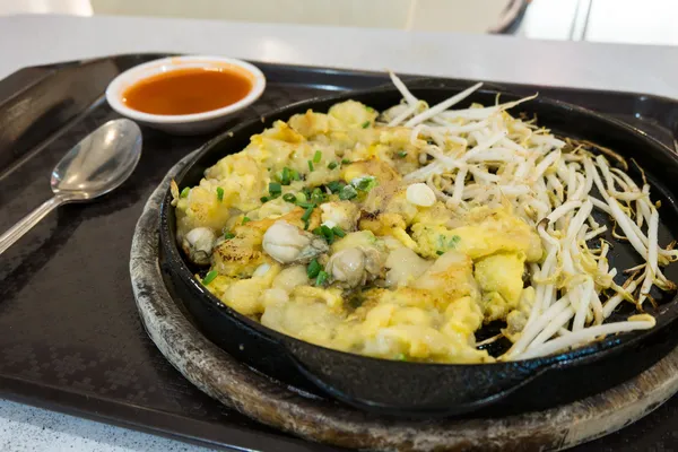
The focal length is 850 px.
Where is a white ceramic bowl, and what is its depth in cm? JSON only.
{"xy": [184, 119], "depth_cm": 44.3}
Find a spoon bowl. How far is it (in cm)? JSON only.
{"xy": [98, 162], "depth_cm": 43.0}
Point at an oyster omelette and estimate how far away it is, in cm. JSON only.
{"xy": [413, 232], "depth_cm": 35.8}
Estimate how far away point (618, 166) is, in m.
0.402
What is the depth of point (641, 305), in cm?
32.9
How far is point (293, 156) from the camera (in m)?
0.398
